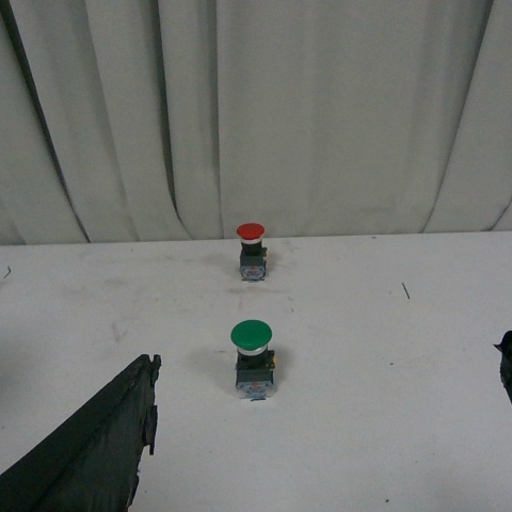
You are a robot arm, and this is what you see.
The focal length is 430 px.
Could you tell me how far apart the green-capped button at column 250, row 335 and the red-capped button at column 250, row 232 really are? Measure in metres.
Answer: 0.211 metres
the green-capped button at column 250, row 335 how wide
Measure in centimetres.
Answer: 3.7 centimetres
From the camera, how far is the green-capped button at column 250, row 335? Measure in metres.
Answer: 0.390 metres
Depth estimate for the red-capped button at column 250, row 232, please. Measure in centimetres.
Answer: 57.1 centimetres
